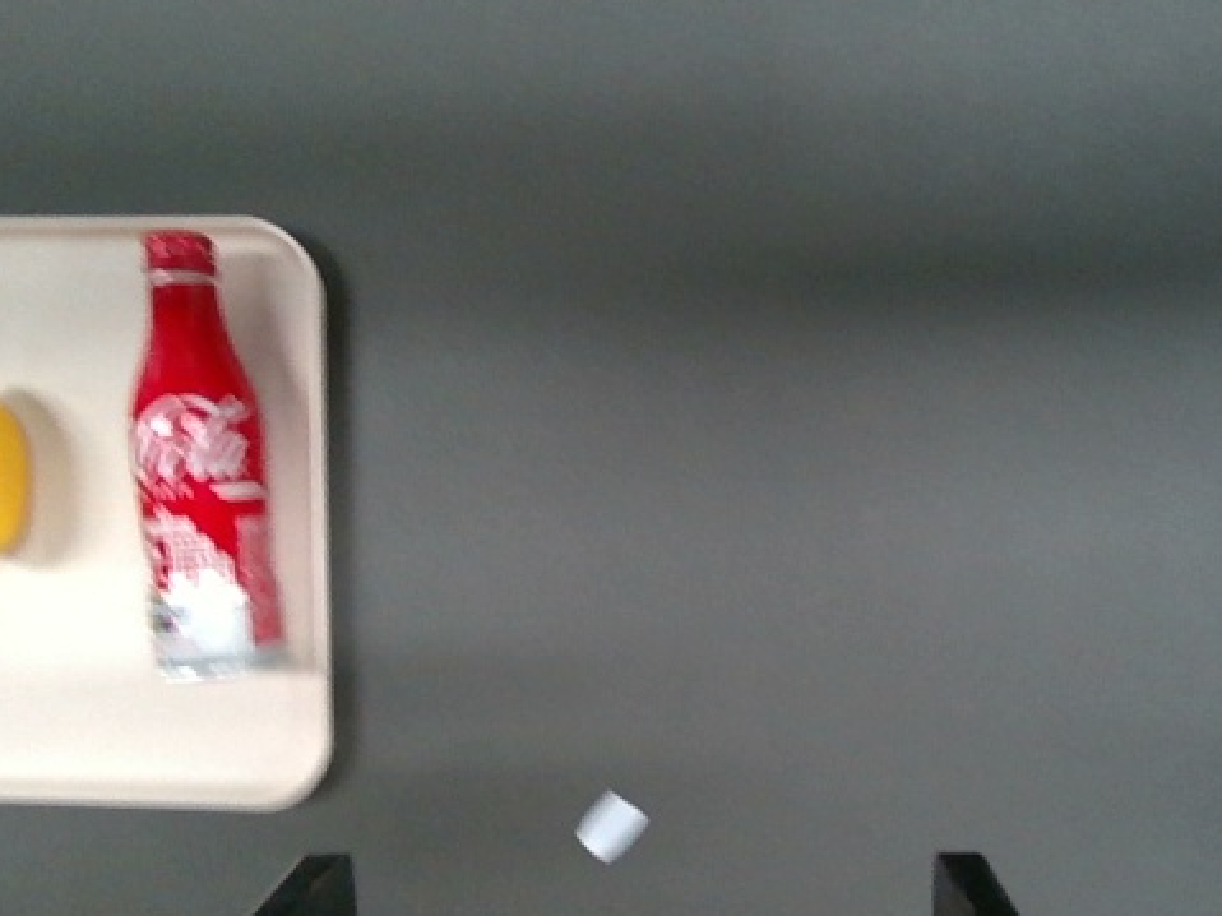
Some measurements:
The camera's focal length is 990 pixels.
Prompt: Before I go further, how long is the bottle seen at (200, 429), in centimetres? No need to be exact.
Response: 19

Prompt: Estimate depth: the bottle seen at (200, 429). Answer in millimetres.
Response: 410

